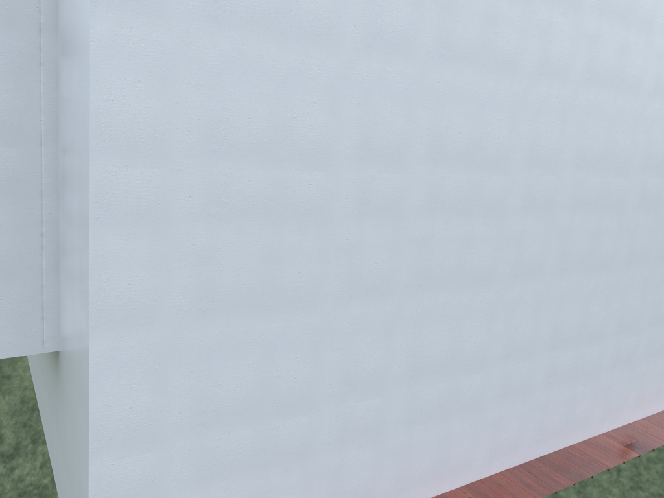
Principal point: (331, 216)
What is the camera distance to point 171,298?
1840mm

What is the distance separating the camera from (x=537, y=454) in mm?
3065

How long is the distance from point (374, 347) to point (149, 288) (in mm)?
963

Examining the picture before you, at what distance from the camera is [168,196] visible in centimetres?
178

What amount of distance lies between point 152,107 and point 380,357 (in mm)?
1329

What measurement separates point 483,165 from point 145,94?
1443mm

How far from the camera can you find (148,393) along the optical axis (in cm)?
185

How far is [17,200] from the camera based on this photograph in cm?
218

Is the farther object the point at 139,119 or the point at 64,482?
the point at 64,482

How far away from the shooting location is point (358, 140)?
2.11 m

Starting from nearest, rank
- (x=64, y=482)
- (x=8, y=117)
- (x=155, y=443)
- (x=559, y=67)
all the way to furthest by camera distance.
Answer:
(x=155, y=443) < (x=8, y=117) < (x=64, y=482) < (x=559, y=67)

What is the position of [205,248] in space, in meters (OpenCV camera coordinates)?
(-0.41, 0.10, 1.87)

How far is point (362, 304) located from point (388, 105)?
2.54 feet

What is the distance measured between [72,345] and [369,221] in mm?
1165

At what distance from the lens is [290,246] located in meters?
2.04

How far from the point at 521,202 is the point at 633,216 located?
94cm

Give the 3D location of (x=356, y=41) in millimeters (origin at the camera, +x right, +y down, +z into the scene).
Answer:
(89, -623, 2036)

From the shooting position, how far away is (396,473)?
8.27 feet

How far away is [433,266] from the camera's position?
95.4 inches

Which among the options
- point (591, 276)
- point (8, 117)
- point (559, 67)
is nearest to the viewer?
point (8, 117)

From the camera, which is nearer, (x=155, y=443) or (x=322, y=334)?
(x=155, y=443)

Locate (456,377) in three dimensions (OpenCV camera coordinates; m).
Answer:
(0.57, 0.73, 2.62)

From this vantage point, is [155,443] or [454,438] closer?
[155,443]
